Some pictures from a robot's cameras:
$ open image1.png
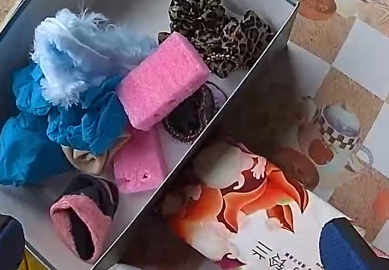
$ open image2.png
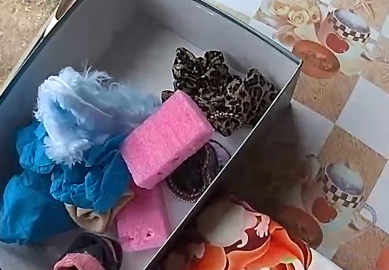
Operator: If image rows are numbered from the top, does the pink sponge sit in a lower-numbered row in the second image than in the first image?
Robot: no
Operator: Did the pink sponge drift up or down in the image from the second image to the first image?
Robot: up
